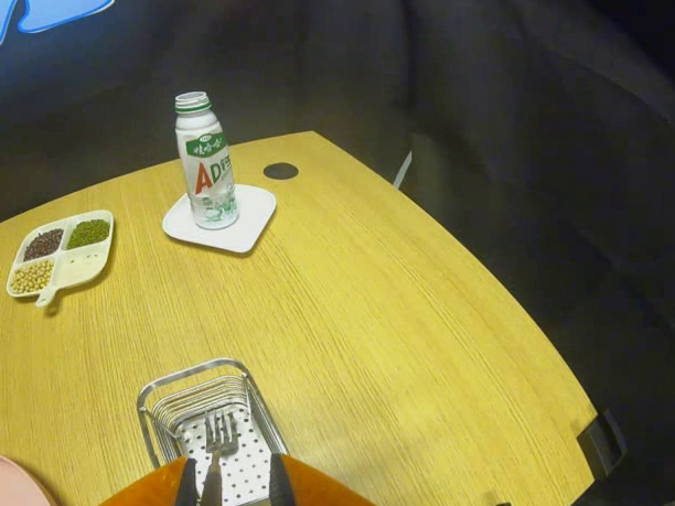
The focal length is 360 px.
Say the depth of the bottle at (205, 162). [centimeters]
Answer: approximately 37.0 centimeters
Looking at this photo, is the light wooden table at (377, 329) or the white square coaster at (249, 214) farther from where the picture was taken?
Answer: the white square coaster
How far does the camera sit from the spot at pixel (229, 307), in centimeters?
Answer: approximately 35.4 centimeters
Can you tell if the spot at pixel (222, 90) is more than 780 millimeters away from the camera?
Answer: no
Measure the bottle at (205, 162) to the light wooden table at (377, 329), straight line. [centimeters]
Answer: approximately 27.1 centimeters
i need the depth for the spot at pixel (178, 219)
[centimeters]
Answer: approximately 44.9 centimeters
